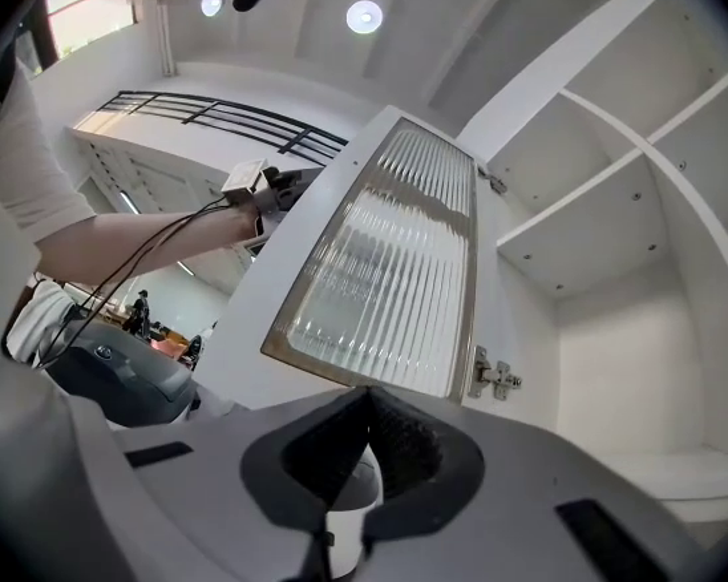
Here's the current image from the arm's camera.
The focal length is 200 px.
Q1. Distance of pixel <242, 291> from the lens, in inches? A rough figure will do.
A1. Approximately 7 inches

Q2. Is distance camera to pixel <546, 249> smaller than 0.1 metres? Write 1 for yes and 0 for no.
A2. 0

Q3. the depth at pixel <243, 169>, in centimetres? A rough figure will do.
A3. Approximately 27 centimetres

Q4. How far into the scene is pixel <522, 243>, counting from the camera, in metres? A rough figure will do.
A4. Approximately 0.27 metres

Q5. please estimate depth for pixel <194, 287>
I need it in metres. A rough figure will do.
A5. Approximately 1.93 metres

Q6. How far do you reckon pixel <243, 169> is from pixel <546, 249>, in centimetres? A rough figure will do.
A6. Approximately 51 centimetres

